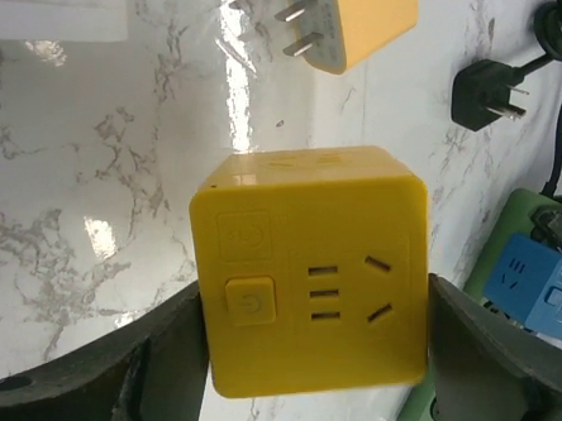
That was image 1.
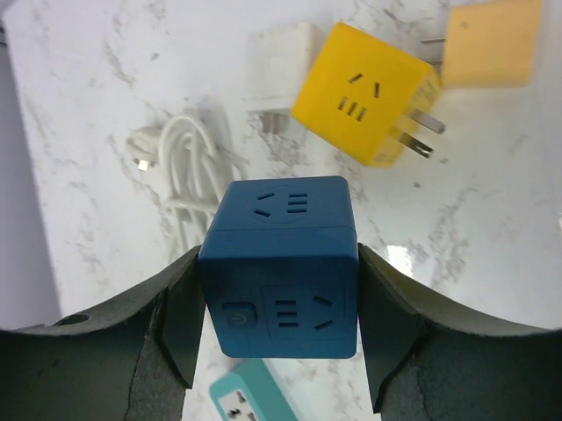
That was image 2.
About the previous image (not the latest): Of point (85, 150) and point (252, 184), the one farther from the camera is point (85, 150).
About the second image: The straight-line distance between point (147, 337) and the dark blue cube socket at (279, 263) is 5 centimeters.
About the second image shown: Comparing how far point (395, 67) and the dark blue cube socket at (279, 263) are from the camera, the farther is point (395, 67).
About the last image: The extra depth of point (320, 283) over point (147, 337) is 5 centimeters.
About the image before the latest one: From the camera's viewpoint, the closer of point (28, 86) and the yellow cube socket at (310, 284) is the yellow cube socket at (310, 284).
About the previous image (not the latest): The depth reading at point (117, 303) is 19 centimeters.
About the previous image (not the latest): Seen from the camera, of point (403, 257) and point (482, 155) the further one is point (482, 155).
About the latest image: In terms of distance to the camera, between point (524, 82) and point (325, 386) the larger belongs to point (325, 386).
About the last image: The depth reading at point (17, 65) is 48 centimeters.
